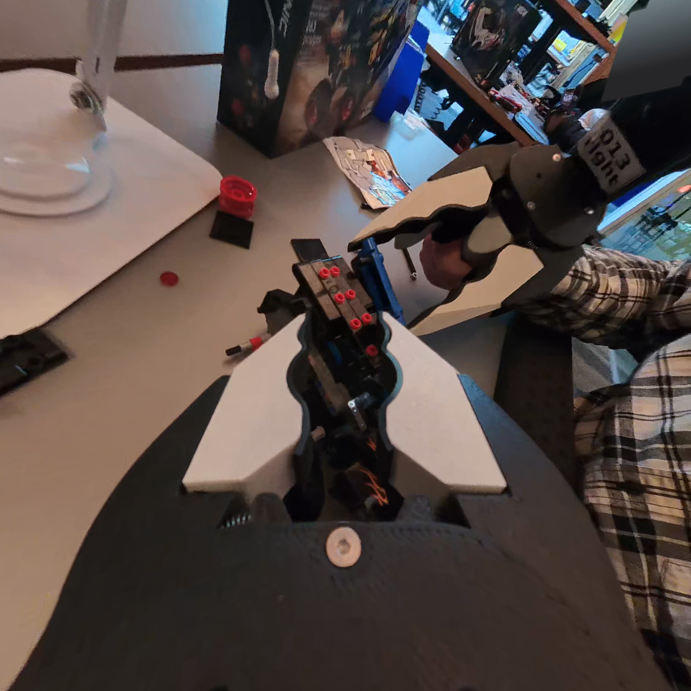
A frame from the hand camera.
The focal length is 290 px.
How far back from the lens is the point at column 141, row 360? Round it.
It's 18cm away.
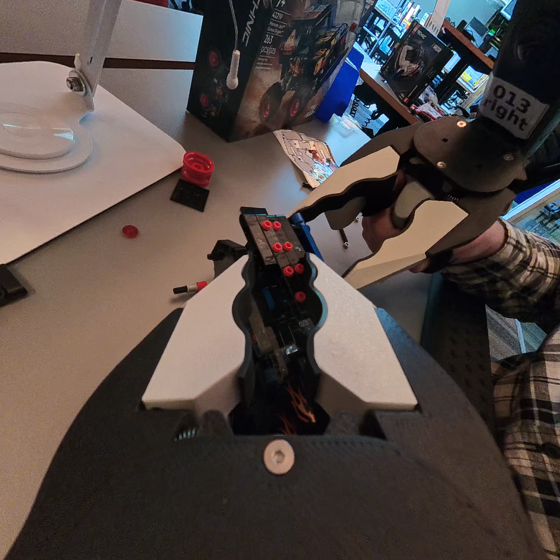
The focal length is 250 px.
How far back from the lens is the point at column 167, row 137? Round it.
It's 28cm away.
